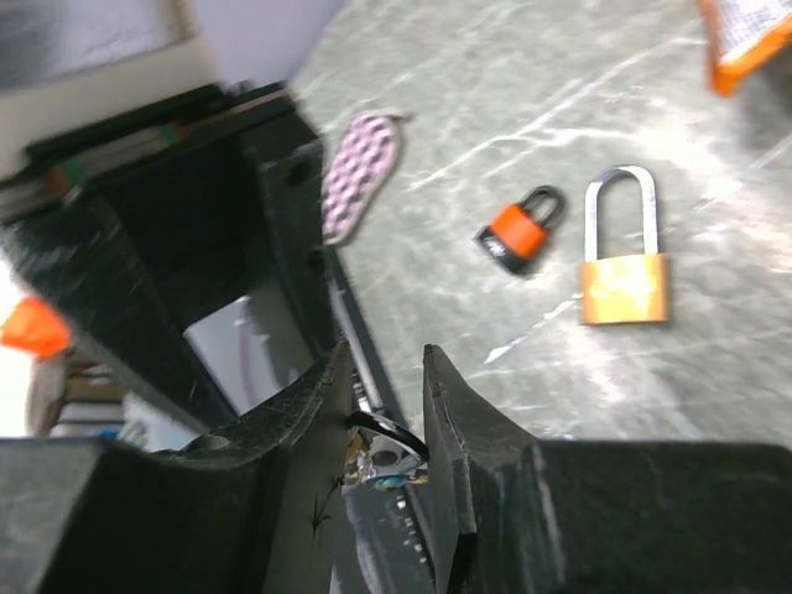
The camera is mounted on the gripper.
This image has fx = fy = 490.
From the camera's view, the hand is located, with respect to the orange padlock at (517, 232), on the left.
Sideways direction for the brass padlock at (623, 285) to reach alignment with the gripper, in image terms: left.
